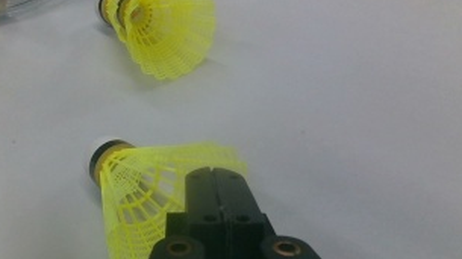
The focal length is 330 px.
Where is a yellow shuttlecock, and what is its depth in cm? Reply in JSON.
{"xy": [162, 21], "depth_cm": 24.4}
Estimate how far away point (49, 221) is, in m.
0.165
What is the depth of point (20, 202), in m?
0.174
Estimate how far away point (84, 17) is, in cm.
29.3
